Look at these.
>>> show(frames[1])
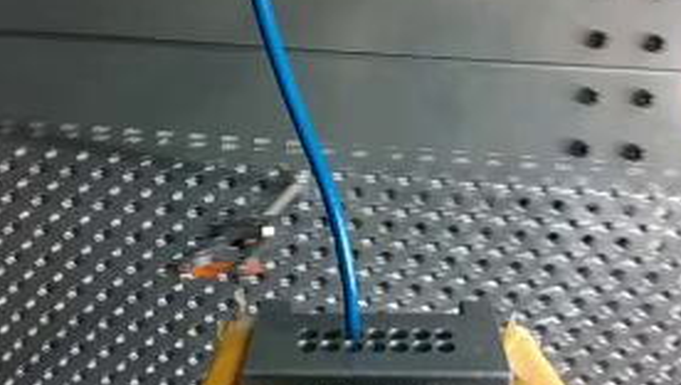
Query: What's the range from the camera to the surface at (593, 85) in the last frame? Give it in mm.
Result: 419 millimetres.
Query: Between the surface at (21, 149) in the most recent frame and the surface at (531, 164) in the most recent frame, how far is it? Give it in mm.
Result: 313 millimetres.
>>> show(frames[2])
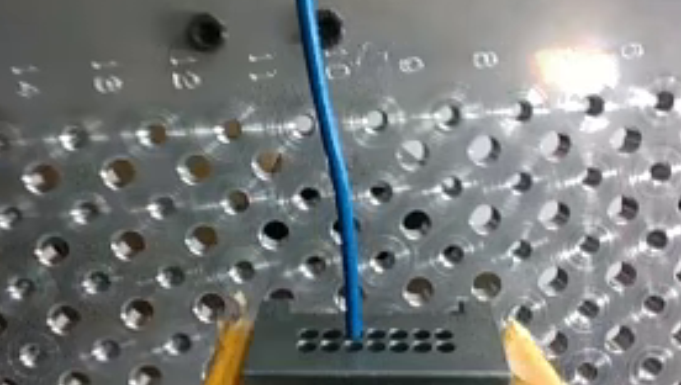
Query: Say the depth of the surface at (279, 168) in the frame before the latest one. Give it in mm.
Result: 454 millimetres.
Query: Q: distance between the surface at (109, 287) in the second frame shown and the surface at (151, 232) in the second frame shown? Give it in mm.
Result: 20 millimetres.
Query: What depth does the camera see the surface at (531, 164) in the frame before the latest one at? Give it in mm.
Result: 433 millimetres.
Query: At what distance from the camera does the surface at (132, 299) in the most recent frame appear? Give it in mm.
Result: 210 millimetres.
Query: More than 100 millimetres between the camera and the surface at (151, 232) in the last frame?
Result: Yes.
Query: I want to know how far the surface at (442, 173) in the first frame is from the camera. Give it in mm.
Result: 442 millimetres.
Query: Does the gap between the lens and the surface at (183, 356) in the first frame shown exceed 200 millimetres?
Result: Yes.
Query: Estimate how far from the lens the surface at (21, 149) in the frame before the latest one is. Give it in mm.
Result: 474 millimetres.
